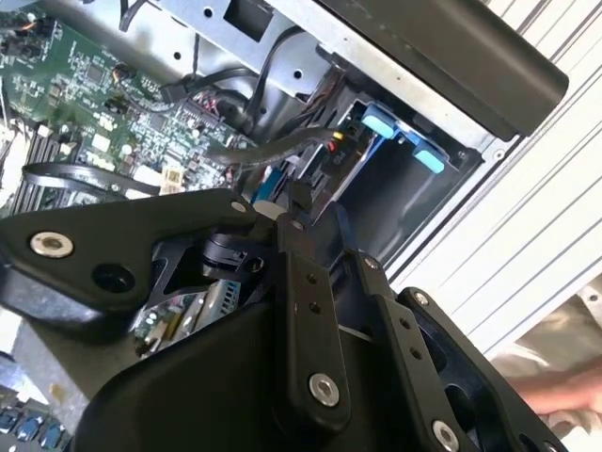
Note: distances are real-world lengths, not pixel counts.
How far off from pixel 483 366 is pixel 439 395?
29 mm

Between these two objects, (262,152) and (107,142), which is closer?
(262,152)

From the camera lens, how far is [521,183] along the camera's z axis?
1.174ft

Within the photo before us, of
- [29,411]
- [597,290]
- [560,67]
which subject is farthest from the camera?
[597,290]

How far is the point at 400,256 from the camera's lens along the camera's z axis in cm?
20.6

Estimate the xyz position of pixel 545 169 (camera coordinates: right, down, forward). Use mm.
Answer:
(233, -52, 351)

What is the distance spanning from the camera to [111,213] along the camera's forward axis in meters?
0.080

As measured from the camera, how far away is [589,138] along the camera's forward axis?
33.6 centimetres

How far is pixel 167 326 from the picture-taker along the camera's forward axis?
41.4 cm

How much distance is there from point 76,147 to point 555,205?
0.457 metres

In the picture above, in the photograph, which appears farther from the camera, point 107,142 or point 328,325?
point 107,142

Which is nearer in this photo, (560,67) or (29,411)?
(560,67)

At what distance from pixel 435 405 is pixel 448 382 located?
0.106ft

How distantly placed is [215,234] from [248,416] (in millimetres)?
51

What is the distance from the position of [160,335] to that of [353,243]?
0.353 m

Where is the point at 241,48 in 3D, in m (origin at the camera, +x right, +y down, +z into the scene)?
(-0.035, -0.105, 0.220)

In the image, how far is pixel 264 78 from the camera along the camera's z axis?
0.226 m

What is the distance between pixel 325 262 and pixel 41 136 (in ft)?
0.990

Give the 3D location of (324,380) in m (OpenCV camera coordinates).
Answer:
(0.004, 0.028, 0.066)

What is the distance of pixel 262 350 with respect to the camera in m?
0.075

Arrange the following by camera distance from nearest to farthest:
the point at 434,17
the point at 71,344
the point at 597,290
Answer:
1. the point at 71,344
2. the point at 434,17
3. the point at 597,290

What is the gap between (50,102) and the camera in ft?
1.023

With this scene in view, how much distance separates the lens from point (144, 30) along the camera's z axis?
0.297 m
